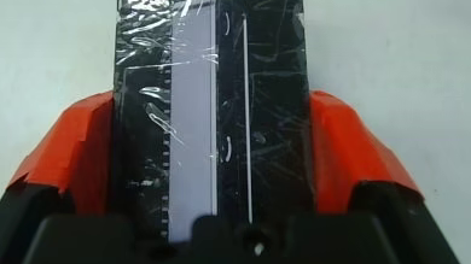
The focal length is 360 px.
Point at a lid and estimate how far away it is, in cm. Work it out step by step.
Pixel: (208, 99)
Endpoints: (116, 104), (308, 95)
Size in the image = sqrt((308 - 116)^2 + (104 - 95)^2) = 192 px
True size ≈ 5.8 cm
Depth = focal length * true size / size in the image = 360 * 5.8 / 192 = 10.9 cm
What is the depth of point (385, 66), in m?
0.155
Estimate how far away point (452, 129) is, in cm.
14.3
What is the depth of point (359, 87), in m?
0.151
